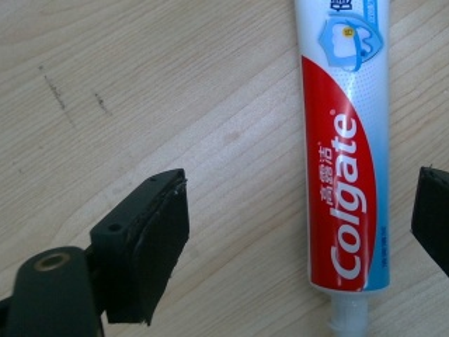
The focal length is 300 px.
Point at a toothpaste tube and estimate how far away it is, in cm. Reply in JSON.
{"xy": [343, 25], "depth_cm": 14.2}
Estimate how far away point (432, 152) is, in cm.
16.2
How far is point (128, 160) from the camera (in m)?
0.172
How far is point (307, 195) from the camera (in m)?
0.145
